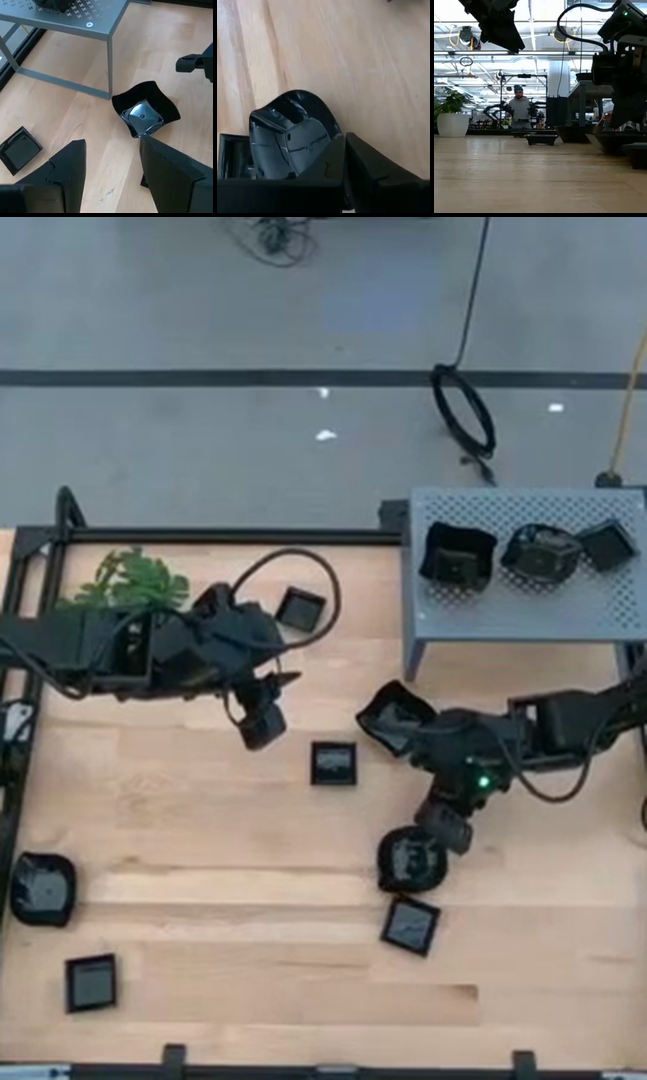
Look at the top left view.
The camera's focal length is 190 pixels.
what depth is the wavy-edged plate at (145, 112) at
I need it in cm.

34.3 cm

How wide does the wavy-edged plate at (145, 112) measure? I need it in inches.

3.2 in

